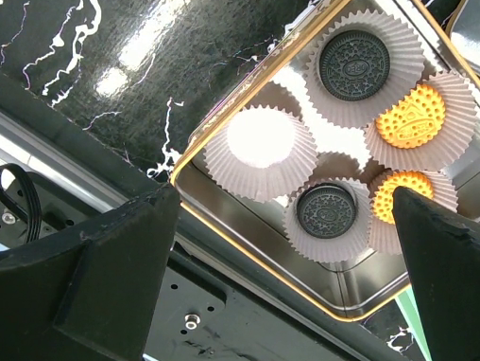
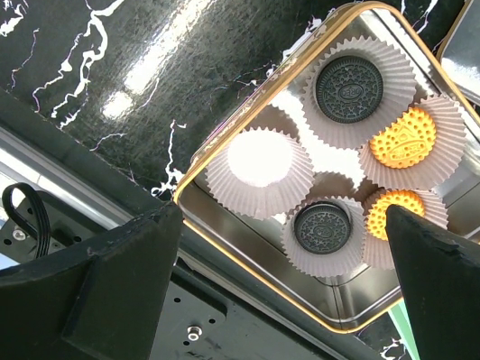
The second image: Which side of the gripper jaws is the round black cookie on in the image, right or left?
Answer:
right
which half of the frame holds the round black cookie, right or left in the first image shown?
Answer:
right
